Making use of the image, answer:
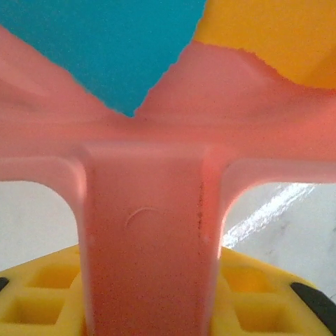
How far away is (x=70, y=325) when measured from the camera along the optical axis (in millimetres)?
52

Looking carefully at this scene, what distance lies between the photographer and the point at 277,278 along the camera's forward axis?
0.228 feet

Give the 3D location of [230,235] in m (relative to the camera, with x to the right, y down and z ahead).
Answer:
(0.037, 0.041, 0.168)

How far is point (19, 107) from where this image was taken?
2.54 inches

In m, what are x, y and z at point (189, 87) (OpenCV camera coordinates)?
(0.005, -0.020, 0.070)

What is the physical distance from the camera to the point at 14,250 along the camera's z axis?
6.62 inches

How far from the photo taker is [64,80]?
2.64 inches

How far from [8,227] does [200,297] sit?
15.2 cm

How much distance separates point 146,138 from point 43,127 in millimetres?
25

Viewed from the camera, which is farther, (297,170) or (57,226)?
(57,226)

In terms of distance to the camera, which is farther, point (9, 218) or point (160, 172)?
point (9, 218)

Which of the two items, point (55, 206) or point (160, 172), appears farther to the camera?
point (55, 206)

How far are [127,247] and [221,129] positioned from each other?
33mm

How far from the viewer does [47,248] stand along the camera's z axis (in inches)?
6.63

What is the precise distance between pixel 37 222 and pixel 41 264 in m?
0.10

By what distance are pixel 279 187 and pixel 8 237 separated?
16.8 cm

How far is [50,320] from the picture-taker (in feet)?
0.20

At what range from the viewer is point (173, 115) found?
6.7 centimetres

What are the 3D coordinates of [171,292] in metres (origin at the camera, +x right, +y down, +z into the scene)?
(0.001, 0.026, 0.057)

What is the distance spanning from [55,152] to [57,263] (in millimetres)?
35

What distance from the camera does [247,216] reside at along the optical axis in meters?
0.17
